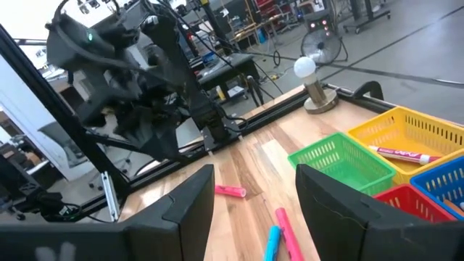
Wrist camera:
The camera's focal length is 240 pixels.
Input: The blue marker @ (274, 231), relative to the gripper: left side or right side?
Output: Should be right.
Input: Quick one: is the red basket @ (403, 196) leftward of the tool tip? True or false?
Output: False.
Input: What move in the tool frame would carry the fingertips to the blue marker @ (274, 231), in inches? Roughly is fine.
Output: Measured from the fingertips in the gripper's frame, the blue marker @ (274, 231) lies 2 inches right, 9 inches down and 8 inches forward.
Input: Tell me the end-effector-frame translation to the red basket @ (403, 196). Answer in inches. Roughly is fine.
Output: Using the gripper's own axes, the move from the fingertips to the red basket @ (403, 196) is 8 inches right, 5 inches down and 6 inches forward.
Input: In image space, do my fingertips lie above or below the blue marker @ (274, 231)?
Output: In the frame, the fingertips are above the blue marker @ (274, 231).
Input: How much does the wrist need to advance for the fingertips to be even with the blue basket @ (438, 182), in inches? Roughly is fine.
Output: Roughly 6 inches ahead of the tips.
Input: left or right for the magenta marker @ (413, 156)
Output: Confirmed: right.
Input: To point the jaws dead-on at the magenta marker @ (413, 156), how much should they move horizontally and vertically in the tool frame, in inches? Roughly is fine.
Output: It's 11 inches right and 4 inches down in the gripper's frame.
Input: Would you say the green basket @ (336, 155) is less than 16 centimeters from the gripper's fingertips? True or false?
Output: False.
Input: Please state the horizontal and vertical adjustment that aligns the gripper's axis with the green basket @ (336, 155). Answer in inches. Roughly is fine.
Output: The in-plane displacement from the gripper axis to the green basket @ (336, 155) amounts to 7 inches right and 6 inches down.
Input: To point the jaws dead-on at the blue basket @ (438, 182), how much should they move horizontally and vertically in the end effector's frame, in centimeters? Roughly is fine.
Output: To center the blue basket @ (438, 182) on the tool axis, the gripper moves 25 centimeters right and 11 centimeters down.
